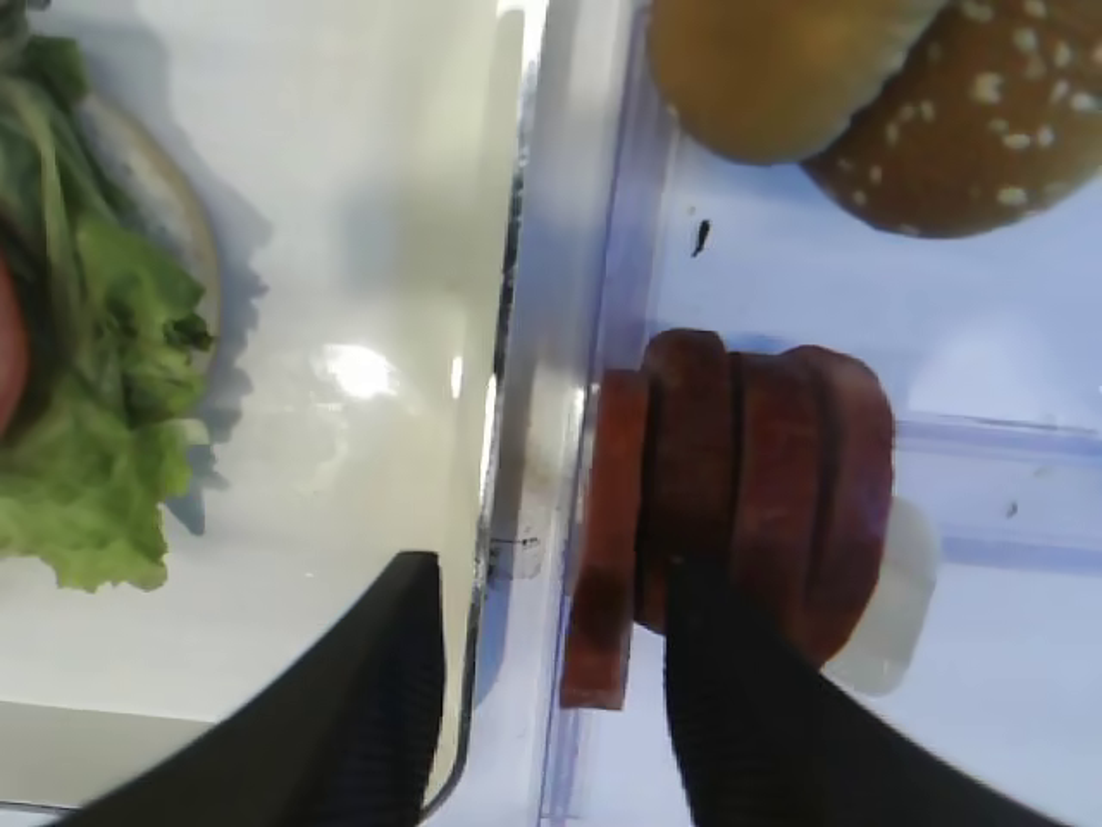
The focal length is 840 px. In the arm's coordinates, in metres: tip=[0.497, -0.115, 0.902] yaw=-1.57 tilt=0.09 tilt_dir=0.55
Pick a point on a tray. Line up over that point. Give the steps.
Tray: at (396, 500)
Going straight down, the gripper lands at: (568, 422)
Error right in the image ≈ -0.041 m
Error up in the image ≈ -0.020 m
Image right, in the arm's axes = (cos(yaw), sin(yaw)) = (cos(-1.57), sin(-1.57)) = (0.001, -1.000)
Image up, in the arm's axes = (-sin(yaw), cos(yaw)) = (1.000, 0.001)
Move = error right × image right + error up × image up = -0.041 × (0.001, -1.000) + (-0.020) × (1.000, 0.001) = (-0.020, 0.041) m
New position = tip + move = (0.497, -0.115) + (-0.020, 0.041) = (0.477, -0.074) m
Length of the move = √((-0.020)² + 0.041²) = 0.046 m
Lined up to begin with (within 0.02 m)? 0.046 ≥ 0.02, so no
